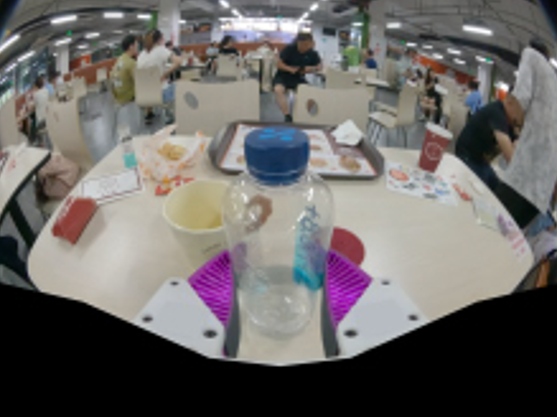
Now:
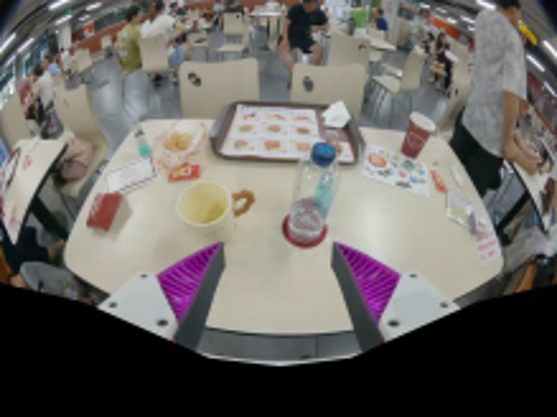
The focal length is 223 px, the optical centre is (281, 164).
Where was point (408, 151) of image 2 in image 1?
[426, 165]
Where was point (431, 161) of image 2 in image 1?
[449, 174]
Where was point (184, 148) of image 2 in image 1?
[177, 159]
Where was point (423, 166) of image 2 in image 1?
[444, 179]
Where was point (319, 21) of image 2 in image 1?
[312, 62]
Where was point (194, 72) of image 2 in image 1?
[191, 92]
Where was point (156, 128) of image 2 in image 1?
[146, 143]
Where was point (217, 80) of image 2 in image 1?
[215, 102]
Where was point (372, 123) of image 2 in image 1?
hidden
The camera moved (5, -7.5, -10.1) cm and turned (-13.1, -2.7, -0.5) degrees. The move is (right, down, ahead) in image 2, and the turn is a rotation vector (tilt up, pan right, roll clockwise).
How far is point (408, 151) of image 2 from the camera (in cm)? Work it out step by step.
Match in image 1: (426, 165)
Lens distortion: too large to triangulate
Depth by eye: about 60.8 cm
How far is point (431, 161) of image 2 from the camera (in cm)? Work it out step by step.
Match in image 1: (449, 174)
Lens distortion: too large to triangulate
Depth by eye: about 61.3 cm
